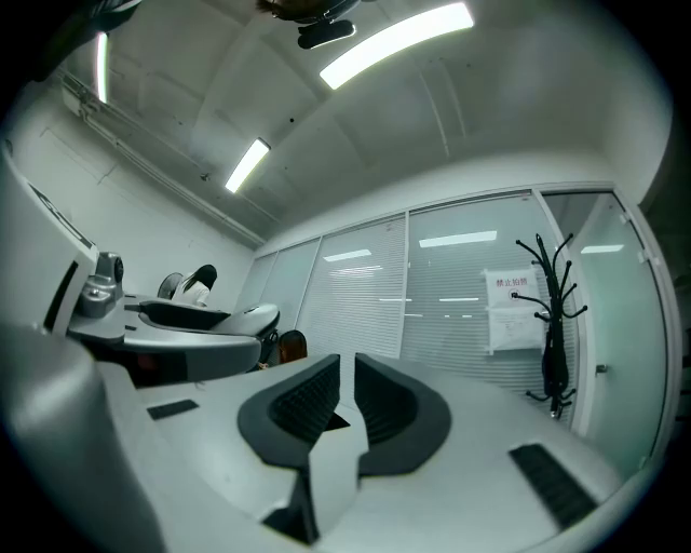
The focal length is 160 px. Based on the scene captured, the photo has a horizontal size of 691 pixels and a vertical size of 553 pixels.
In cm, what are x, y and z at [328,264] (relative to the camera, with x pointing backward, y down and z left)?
(-169.6, -9.6, 19.2)

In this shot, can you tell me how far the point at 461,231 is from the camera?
3.292 feet

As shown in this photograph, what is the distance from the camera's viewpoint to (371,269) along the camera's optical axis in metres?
1.34

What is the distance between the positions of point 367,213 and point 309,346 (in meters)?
1.44

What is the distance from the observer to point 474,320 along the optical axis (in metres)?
0.76

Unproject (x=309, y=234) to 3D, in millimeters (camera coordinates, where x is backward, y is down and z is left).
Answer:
(-2194, -534, 524)

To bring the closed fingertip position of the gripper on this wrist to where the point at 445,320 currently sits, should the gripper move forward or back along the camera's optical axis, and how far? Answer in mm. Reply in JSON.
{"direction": "forward", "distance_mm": 752}

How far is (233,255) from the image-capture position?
2.97m

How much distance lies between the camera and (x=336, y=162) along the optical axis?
2.20 metres

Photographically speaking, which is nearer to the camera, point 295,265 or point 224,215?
point 295,265

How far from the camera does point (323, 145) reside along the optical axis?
6.471 ft

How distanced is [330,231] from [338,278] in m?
0.67

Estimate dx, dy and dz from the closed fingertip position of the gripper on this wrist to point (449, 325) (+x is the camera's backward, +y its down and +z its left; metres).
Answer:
(-0.725, 0.255, -0.608)

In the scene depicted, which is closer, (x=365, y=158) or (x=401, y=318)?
(x=401, y=318)

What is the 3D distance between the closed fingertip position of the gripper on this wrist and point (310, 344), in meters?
1.43

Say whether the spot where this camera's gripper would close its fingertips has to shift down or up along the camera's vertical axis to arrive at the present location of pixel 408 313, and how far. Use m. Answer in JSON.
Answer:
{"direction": "down", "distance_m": 0.213}

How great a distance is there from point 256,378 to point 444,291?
1090 mm

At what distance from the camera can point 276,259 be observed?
2.50 m

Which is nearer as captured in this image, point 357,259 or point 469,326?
point 469,326

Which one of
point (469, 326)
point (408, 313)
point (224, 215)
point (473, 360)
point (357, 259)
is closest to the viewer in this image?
point (473, 360)

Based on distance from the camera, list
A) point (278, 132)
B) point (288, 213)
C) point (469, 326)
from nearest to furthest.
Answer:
point (469, 326)
point (278, 132)
point (288, 213)

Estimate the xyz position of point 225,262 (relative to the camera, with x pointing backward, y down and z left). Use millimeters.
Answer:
(-2822, -206, 2461)

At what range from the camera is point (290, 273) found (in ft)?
6.74

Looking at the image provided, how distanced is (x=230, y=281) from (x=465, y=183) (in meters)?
3.90

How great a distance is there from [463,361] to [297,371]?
1005mm

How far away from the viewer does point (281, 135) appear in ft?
6.12

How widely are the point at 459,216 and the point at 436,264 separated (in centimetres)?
44.1
